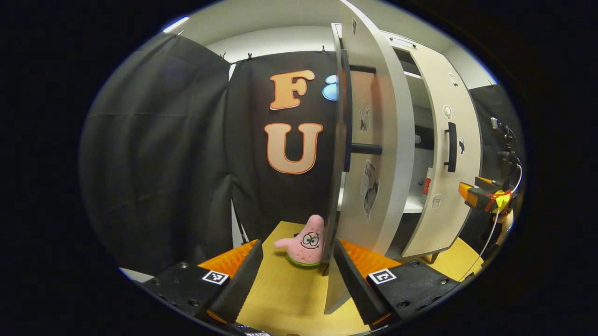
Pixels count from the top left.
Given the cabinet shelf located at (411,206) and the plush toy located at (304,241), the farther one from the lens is the plush toy.
